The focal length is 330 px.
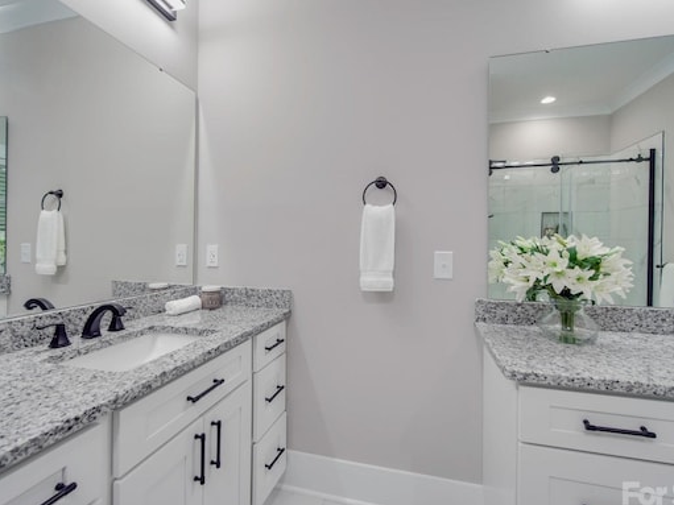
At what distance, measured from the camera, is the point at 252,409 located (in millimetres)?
1387

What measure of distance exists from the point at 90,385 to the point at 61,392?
0.05 metres

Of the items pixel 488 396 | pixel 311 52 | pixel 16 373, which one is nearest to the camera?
pixel 16 373

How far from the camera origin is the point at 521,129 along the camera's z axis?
145 centimetres

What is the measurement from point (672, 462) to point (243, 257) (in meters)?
1.73

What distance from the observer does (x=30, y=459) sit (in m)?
0.61

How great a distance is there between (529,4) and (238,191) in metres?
1.59

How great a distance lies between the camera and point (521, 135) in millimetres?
1449

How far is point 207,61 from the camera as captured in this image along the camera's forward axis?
182 cm

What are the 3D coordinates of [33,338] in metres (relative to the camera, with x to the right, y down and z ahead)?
(-1.00, 0.28, 1.11)

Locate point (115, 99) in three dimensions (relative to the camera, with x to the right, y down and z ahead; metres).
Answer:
(-0.96, -0.67, 1.42)

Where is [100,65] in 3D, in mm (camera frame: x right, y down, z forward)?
(-959, -763, 1324)

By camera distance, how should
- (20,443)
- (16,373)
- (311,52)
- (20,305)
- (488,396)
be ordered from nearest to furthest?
1. (20,443)
2. (16,373)
3. (20,305)
4. (488,396)
5. (311,52)

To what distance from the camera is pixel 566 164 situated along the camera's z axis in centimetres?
142

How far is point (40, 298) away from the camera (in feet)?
3.82

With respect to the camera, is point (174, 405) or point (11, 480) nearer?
point (11, 480)

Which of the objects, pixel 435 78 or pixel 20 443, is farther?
pixel 435 78

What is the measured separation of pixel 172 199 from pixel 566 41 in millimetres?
1966

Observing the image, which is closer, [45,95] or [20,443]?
[20,443]

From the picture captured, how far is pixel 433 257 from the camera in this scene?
5.02 ft

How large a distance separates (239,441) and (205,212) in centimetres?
115

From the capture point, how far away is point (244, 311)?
166 cm

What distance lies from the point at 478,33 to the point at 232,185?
138 centimetres
